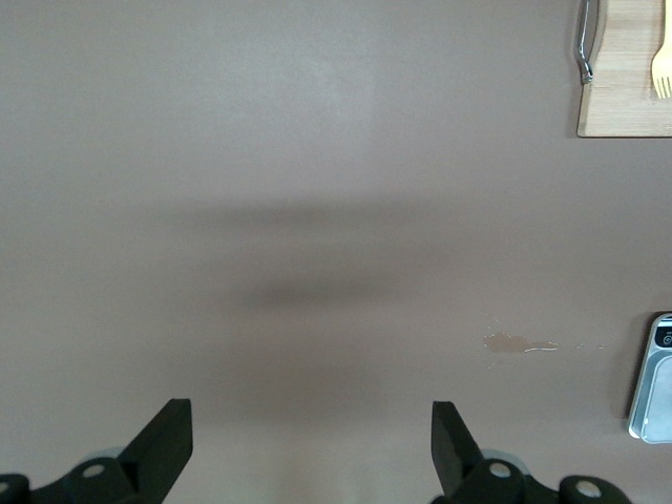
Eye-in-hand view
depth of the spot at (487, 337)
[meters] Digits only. 0.564
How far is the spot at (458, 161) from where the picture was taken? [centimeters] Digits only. 49.1
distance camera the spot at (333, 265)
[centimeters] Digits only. 52.0
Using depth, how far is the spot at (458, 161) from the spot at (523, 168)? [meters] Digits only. 0.083
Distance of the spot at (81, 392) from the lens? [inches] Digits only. 21.6
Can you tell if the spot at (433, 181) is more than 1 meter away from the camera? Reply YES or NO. NO
